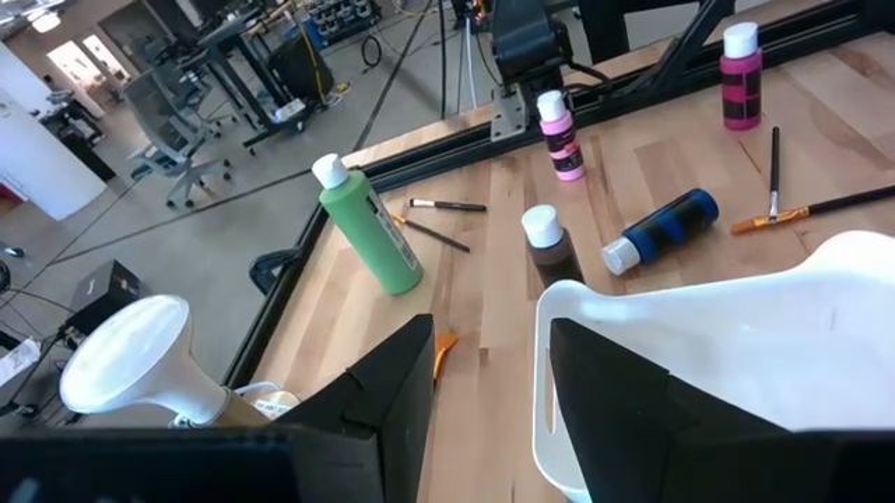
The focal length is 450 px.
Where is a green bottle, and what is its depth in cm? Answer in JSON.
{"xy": [350, 200], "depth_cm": 42.2}
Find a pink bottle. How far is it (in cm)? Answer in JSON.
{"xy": [741, 60], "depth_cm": 41.9}
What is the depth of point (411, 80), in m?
3.67
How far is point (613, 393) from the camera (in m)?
0.07
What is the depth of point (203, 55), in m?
3.42
